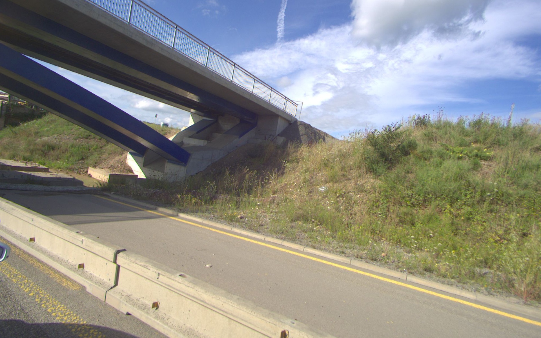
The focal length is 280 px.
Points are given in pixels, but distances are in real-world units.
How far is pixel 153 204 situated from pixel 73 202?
7.12 ft

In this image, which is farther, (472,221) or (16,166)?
(16,166)

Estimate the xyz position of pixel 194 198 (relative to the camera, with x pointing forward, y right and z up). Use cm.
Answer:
(893, -247, -67)

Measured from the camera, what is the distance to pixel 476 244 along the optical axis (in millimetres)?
6646

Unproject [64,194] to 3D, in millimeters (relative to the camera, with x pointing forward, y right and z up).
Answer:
(9184, -6837, -573)

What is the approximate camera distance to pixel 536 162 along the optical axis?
8.98m

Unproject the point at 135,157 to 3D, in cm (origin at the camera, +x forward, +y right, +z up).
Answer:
(2320, -1132, 151)

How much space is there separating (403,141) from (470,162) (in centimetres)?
235

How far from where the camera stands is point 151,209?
8.43 meters

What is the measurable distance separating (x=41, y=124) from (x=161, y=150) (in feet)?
80.1

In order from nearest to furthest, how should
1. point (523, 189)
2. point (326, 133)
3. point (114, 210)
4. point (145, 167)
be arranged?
point (114, 210) → point (523, 189) → point (145, 167) → point (326, 133)

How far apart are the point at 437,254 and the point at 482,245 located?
2.68m

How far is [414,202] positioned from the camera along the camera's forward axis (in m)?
9.09

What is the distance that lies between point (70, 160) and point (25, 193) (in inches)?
750

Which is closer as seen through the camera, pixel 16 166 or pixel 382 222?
pixel 382 222

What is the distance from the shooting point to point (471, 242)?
6.78 metres

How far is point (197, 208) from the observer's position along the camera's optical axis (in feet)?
30.4

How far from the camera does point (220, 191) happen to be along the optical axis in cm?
1255

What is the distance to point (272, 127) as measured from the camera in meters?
25.7

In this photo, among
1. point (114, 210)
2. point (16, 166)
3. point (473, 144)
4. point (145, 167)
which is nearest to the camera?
point (114, 210)

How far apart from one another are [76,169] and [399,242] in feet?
81.3

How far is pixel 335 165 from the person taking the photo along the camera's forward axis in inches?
493

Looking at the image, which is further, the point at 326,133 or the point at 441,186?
the point at 326,133
